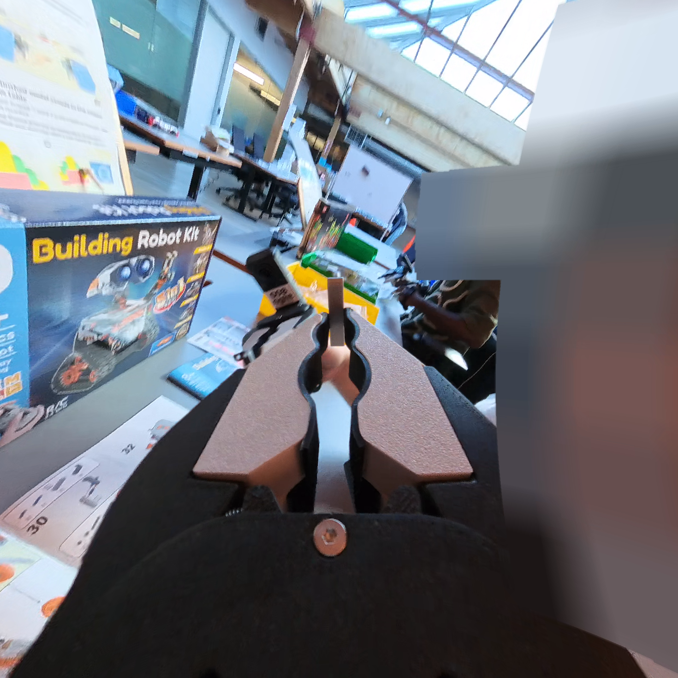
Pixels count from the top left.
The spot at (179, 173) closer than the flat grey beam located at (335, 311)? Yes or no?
no

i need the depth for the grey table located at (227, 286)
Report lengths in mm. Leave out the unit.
742

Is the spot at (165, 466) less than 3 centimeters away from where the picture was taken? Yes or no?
no

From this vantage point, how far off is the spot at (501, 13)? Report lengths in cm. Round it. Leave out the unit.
475

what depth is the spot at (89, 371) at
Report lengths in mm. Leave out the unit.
325

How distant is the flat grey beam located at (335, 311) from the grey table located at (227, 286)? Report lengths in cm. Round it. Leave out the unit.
68

